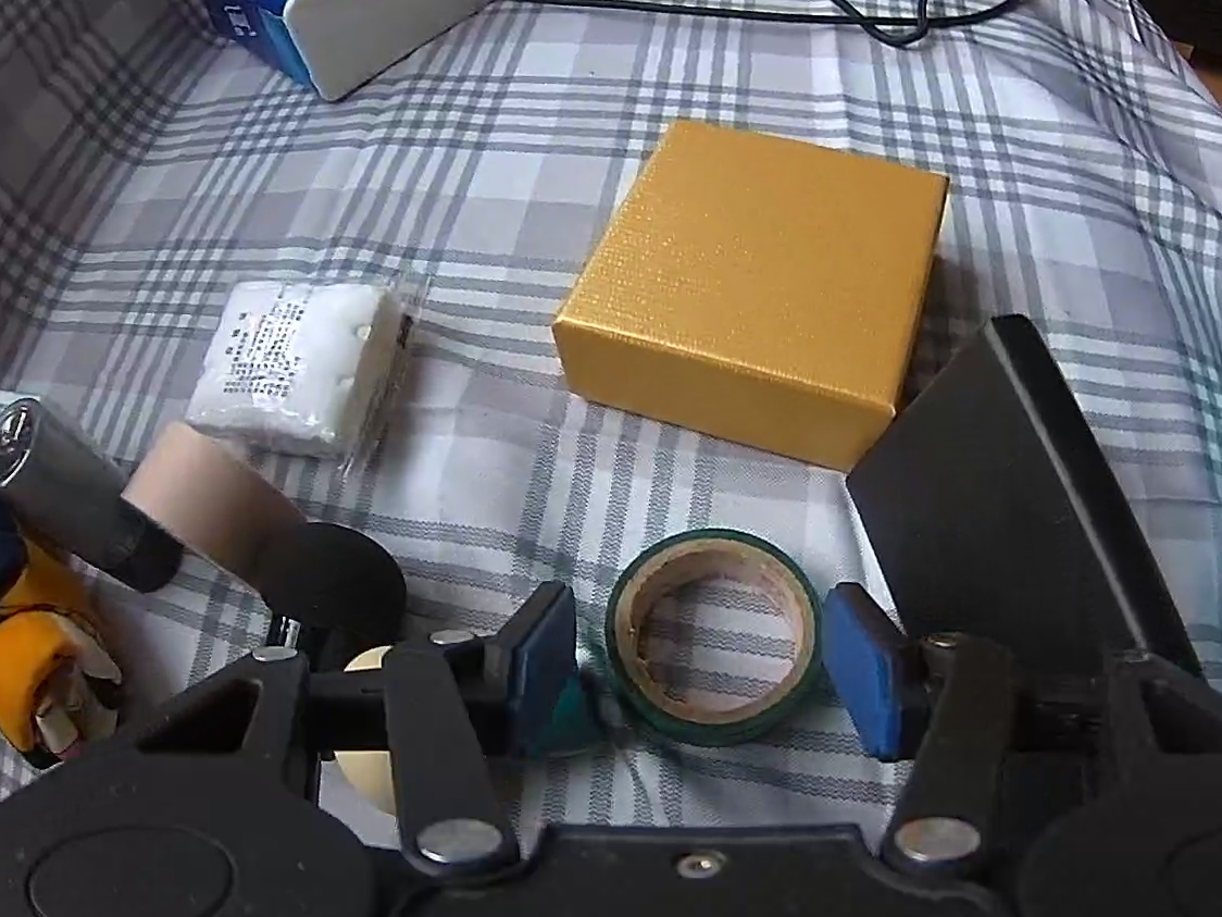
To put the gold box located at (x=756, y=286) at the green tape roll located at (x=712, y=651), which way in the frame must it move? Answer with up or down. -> Down.
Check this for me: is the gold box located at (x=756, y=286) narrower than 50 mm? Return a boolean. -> False
